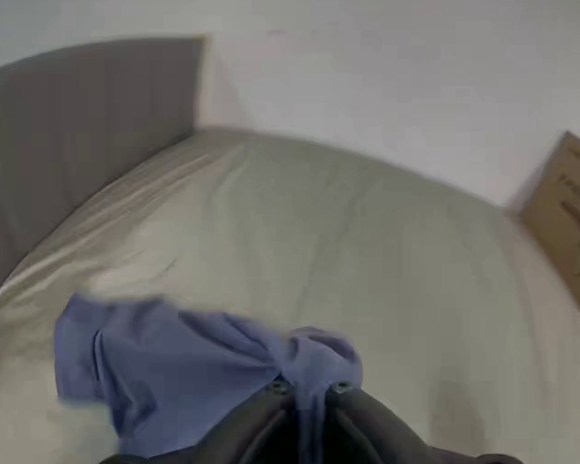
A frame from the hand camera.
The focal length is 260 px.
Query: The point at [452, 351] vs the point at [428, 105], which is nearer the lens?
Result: the point at [452, 351]
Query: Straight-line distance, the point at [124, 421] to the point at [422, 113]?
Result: ~1111 mm
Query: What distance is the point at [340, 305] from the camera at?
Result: ~373 mm
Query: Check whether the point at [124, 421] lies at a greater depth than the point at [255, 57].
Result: no
